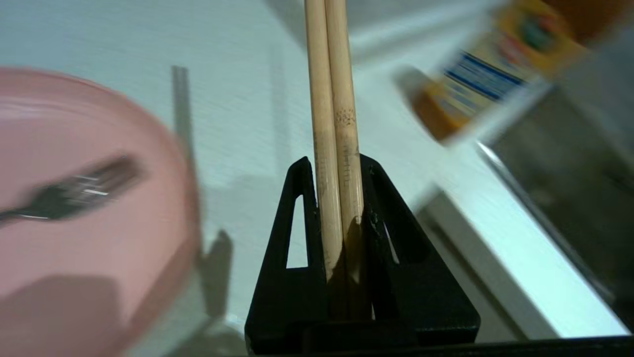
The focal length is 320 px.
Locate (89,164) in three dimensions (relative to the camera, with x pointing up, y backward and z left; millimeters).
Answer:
(13, -220, 155)

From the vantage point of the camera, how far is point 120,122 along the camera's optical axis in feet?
0.765

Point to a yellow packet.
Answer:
[485,74]

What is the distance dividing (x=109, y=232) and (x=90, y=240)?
1.1cm

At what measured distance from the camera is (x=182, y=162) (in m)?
0.248

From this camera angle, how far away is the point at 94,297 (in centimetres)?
19.5

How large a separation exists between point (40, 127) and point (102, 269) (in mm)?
108

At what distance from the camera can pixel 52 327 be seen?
0.183m

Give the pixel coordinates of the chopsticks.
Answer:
[332,98]

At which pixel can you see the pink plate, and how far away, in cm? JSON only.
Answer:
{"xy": [98, 248], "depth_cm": 20.5}

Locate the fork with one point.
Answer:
(64,193)

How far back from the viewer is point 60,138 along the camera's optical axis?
219mm

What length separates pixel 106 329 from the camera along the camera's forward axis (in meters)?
0.191

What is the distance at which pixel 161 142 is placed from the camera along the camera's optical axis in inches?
9.54

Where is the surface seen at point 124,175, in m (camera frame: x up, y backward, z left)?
(0.006, -0.226, 0.135)

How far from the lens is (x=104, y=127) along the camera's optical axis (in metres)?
0.229

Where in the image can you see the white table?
(237,98)
